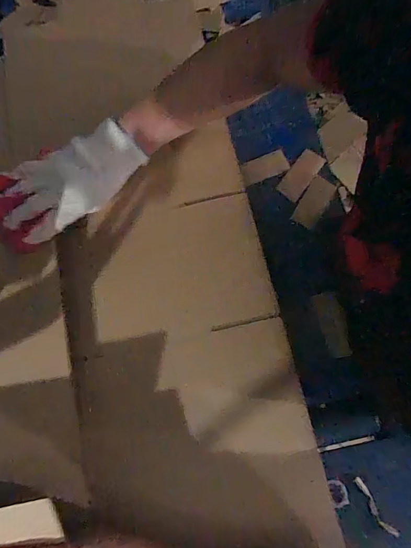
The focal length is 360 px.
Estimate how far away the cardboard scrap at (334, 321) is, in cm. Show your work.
Edges: (322, 292), (344, 357)
Physical size ≈ 8.7 cm
Apparent size = sqrt((344 - 322)^2 + (357 - 292)^2) = 69 px
Depth = focal length * physical size / apparent size = 360 * 8.7 / 69 = 45.4 cm
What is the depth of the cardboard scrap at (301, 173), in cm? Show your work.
Edges: (316, 153), (284, 196)
Physical size ≈ 7.6 cm
Apparent size = sqrt((316 - 284)^2 + (196 - 153)^2) = 54 px
Depth = focal length * physical size / apparent size = 360 * 7.6 / 54 = 50.7 cm
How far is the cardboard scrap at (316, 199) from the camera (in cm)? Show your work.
Edges: (328, 181), (300, 224)
Physical size ≈ 7.2 cm
Apparent size = sqrt((328 - 300)^2 + (224 - 181)^2) = 51 px
Depth = focal length * physical size / apparent size = 360 * 7.2 / 51 = 50.8 cm
